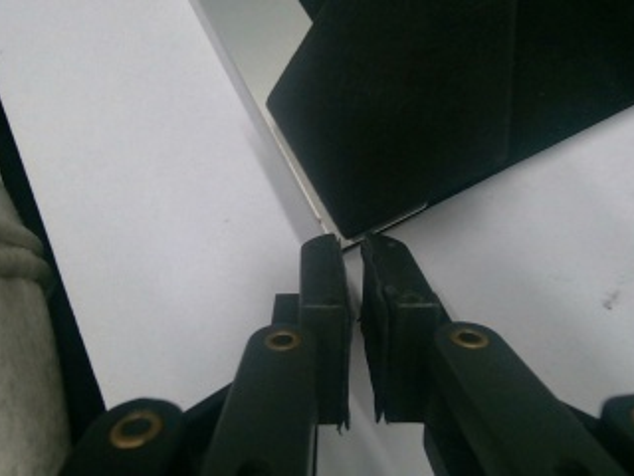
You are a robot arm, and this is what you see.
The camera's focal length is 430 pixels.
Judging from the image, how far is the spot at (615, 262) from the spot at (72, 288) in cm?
About 15.0 cm apart.
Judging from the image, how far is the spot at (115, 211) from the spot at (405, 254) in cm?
About 8.8 cm apart.
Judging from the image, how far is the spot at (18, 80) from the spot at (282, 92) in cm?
About 9.5 cm apart.
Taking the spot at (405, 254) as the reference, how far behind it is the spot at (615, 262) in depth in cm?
The gap is 2.5 cm.
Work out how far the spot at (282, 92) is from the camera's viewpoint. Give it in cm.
Approximately 12.6 cm.
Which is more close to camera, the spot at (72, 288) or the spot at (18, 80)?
Pretty sure it's the spot at (72, 288).
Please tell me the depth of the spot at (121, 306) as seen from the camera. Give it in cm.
Estimated at 11.9 cm.
